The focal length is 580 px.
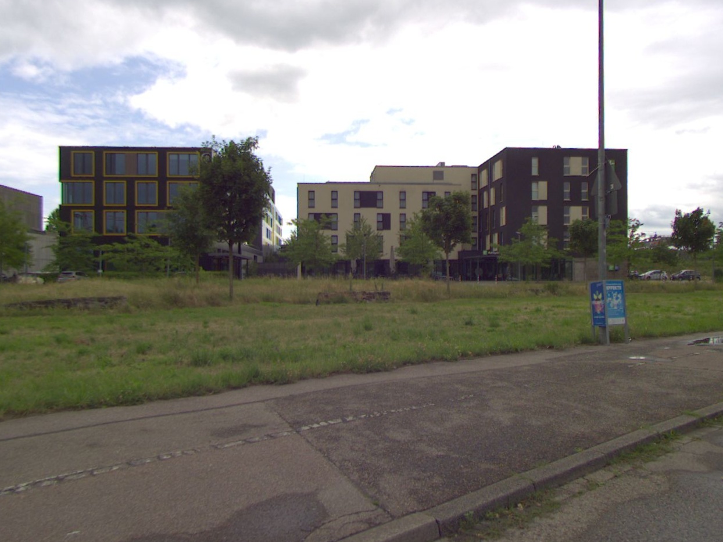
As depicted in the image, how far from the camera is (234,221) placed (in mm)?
23412

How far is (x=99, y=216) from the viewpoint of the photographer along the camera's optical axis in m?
68.0

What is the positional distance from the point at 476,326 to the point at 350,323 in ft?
10.1

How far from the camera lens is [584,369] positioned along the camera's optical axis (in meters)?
8.47

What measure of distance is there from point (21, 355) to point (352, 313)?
33.9 ft

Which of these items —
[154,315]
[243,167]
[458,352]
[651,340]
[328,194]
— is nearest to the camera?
[458,352]

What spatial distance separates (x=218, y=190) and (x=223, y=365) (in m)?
14.9

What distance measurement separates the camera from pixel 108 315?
15.4m

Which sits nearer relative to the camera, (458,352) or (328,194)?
(458,352)

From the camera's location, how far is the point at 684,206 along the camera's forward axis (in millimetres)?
43491

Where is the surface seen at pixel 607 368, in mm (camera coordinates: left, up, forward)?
(-3612, -1373, 8574)

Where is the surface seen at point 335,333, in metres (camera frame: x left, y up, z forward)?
(0.56, -1.30, 12.38)

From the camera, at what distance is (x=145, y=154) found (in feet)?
225

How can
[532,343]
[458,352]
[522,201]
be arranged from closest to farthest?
[458,352]
[532,343]
[522,201]

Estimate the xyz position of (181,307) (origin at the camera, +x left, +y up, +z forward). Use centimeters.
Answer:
(663, -127, 2103)

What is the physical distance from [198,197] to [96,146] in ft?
174

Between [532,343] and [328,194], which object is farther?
[328,194]

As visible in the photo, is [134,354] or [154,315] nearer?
[134,354]

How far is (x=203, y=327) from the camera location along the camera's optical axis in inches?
545

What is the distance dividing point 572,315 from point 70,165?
218ft

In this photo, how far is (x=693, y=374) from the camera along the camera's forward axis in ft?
26.1

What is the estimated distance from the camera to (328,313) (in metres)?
18.3

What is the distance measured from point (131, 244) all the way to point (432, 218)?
31.4 metres
